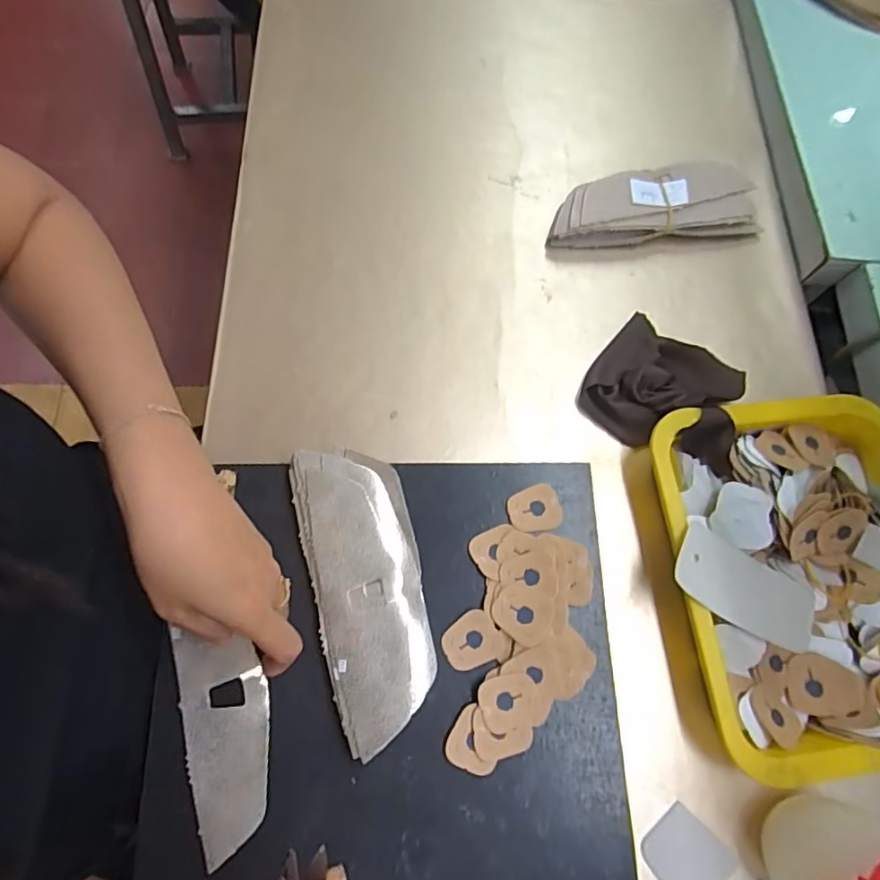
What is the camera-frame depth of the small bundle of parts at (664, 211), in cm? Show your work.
Opposite edges: (550, 225), (755, 206)
True size parallel to the image plane ≈ 19.1 cm
Apparent size = √((755 - 550)² + (225 - 206)²) = 206 px
Focal length ≈ 550 px
Distance = focal length × true size / apparent size = 550 × 19.1 / 206 = 51.0 cm
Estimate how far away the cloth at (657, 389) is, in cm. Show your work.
Opposite edges: (578, 390), (731, 477)
True size parallel to the image plane ≈ 14.4 cm
Apparent size = √((731 - 578)² + (477 - 390)²) = 176 px
Distance = focal length × true size / apparent size = 550 × 14.4 / 176 = 45.0 cm
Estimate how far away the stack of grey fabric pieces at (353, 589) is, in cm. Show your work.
Opposite edges: (314, 451), (375, 756)
True size parallel to the image plane ≈ 21.1 cm
Apparent size = √((375 - 314)² + (756 - 451)²) = 311 px
Distance = focal length × true size / apparent size = 550 × 21.1 / 311 = 37.3 cm
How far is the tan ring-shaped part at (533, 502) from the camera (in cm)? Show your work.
Opposite edges: (506, 507), (562, 508)
True size parallel to the image plane ≈ 4.1 cm
Apparent size = √((562 - 506)² + (508 - 507)²) = 56 px
Distance = focal length × true size / apparent size = 550 × 4.1 / 56 = 40.3 cm
